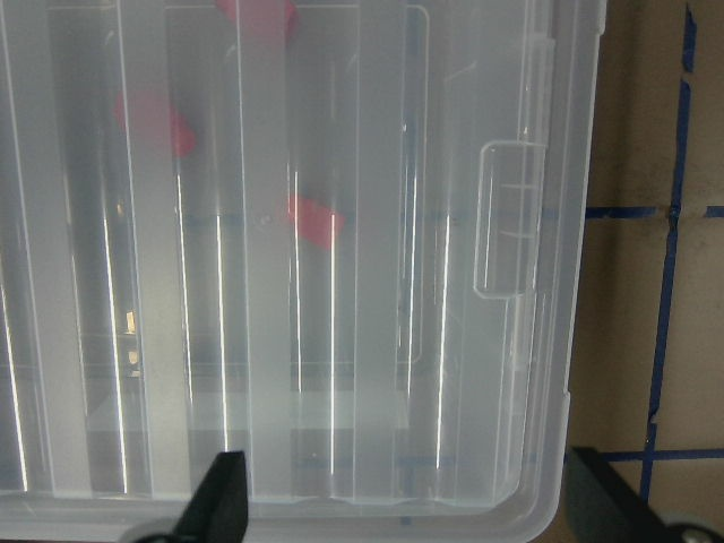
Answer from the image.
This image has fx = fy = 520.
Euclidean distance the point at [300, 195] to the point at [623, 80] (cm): 29.8
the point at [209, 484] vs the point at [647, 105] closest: point at [209, 484]
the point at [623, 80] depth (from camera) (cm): 44.5
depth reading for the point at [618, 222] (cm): 46.9
